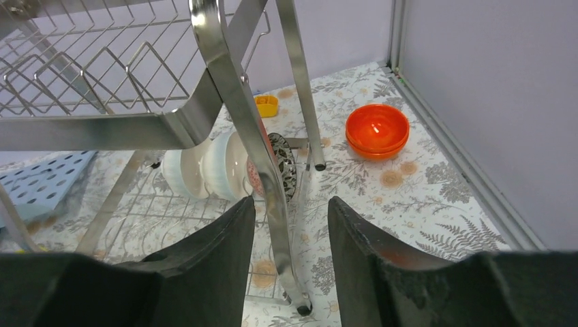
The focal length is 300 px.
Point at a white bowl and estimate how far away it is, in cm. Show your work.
Location: (223, 169)
Edge pixels: (220, 135), (229, 200)
Span in pixels = √((229 - 220)² + (200 - 135)²) = 66 px
Real span ≈ 10.4 cm
Depth = focal length × real span / span in pixels = 300 × 10.4 / 66 = 47.3 cm
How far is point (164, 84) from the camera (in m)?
0.71
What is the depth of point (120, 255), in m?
0.54
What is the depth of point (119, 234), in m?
0.57
